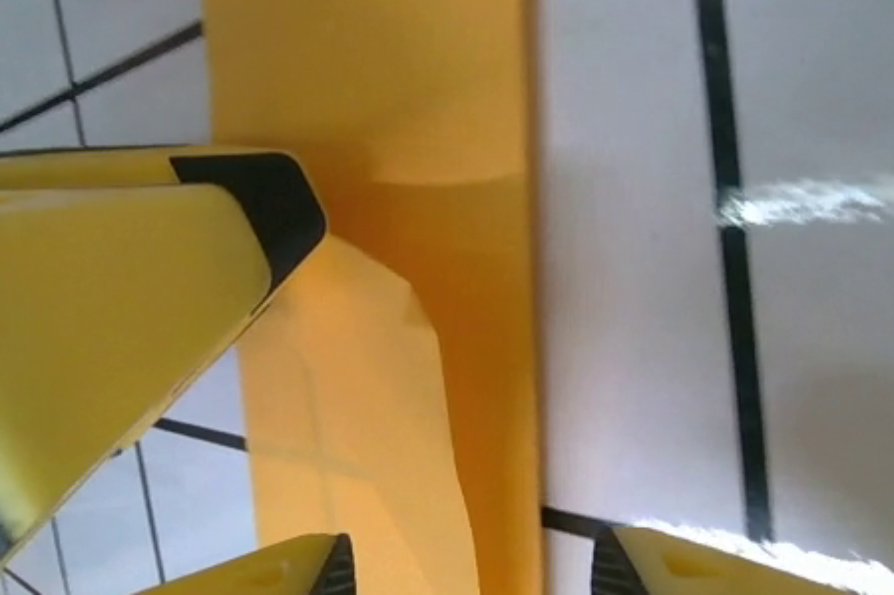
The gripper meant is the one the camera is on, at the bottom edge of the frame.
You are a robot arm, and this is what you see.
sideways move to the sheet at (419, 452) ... Left 1cm
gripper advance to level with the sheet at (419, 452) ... 5cm
